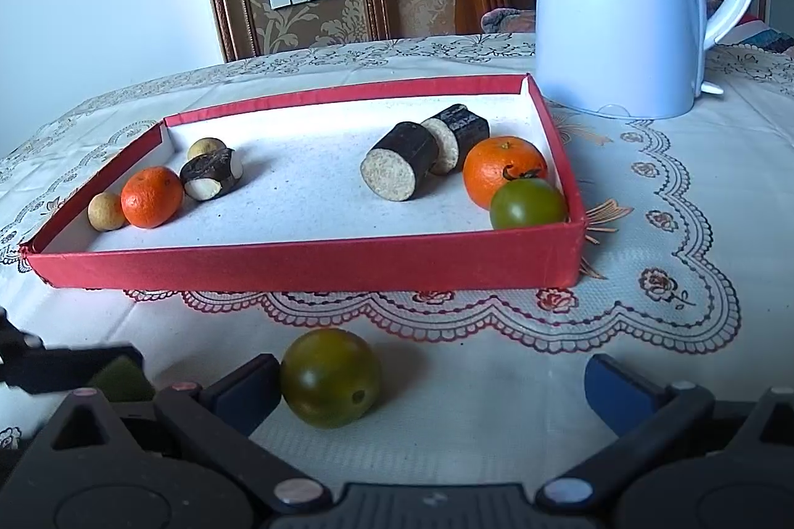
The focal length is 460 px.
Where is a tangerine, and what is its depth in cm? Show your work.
Position in the image: (503, 158)
Endpoints: (465, 185), (535, 147)
Size in the image = √((535 − 465)² + (185 − 147)²) = 80 px
Physical size ≈ 4.0 cm
Distance from the camera = focal length × physical size ÷ size in the image = 460 × 4.0 ÷ 80 = 23.0 cm
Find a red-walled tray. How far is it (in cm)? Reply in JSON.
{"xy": [301, 222], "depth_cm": 24.8}
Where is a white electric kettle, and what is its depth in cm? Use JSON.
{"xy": [627, 31], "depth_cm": 30.2}
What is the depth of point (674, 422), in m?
0.072
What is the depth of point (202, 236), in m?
0.250
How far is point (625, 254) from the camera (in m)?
0.202
